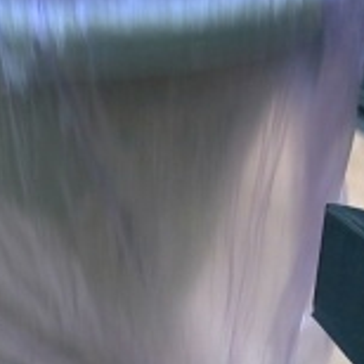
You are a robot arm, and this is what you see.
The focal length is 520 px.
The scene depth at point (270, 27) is 11.6 centimeters.
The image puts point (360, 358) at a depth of 9.0 centimeters.
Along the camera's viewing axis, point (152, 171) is 13.5 centimeters out.
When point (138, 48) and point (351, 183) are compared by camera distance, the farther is point (351, 183).
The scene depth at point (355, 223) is 9.3 centimeters.
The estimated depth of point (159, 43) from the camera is 10.6 centimeters.
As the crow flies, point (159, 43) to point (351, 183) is 33.7 centimeters.
